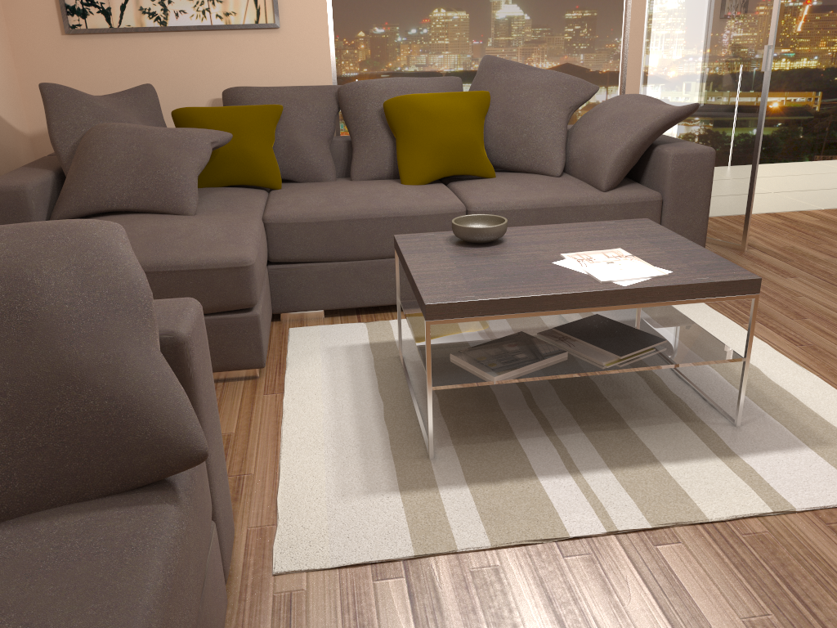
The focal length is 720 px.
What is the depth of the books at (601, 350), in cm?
262.6
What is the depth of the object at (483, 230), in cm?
287.1
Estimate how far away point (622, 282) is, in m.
2.507
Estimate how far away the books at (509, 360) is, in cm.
253.7
